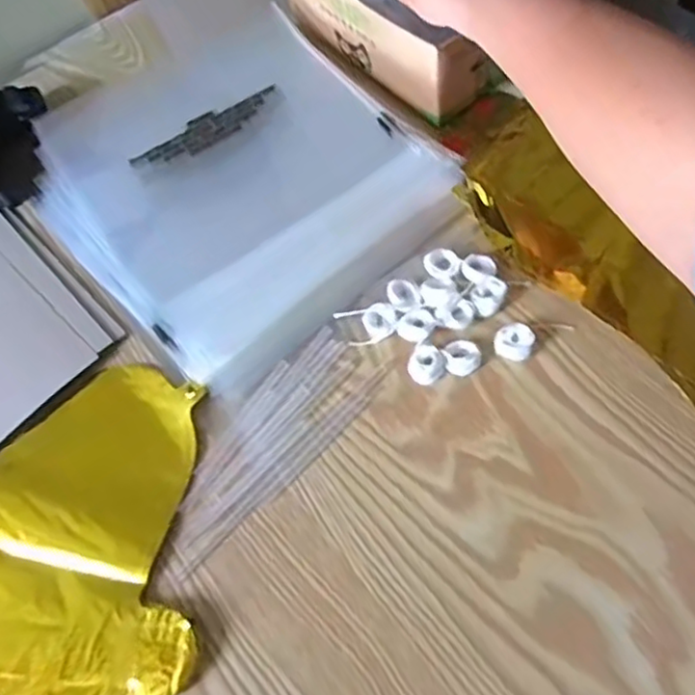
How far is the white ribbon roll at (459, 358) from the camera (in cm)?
38.9
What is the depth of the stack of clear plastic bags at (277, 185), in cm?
44.7
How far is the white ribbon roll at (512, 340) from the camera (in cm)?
39.1
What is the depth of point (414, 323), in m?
0.394
